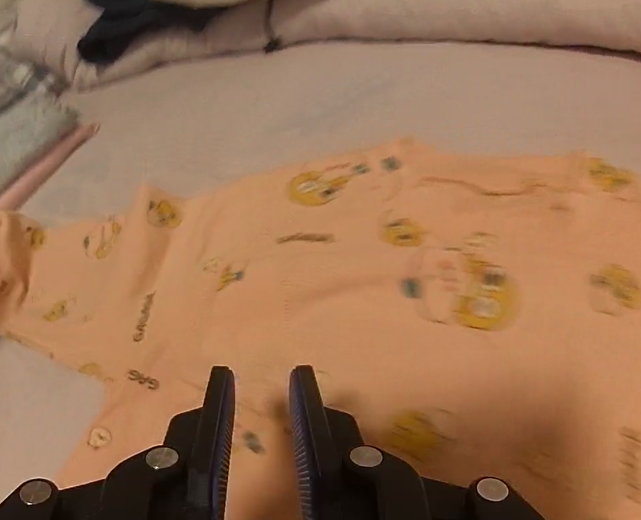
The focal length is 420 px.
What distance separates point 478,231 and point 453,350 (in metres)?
0.07

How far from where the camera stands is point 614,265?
6.50 inches

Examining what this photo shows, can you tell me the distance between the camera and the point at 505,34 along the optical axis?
313 mm

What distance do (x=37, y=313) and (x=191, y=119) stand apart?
0.24 metres

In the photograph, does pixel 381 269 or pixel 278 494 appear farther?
pixel 381 269

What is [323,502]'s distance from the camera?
0.07 meters

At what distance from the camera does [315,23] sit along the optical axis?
15.96 inches

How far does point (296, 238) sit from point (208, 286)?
2.21 inches

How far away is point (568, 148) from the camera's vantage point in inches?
8.79

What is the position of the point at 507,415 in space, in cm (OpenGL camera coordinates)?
(7.4, -5.8, -14.2)

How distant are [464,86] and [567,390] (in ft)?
0.79

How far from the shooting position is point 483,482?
0.245 ft

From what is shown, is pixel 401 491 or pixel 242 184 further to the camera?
pixel 242 184

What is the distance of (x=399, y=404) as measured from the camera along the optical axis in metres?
0.16

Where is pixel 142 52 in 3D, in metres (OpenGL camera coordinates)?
(-0.255, 0.316, -0.527)

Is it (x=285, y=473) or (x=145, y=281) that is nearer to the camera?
(x=285, y=473)

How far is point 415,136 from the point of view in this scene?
10.56 inches

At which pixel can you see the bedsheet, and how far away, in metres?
(330, 113), 0.318 metres
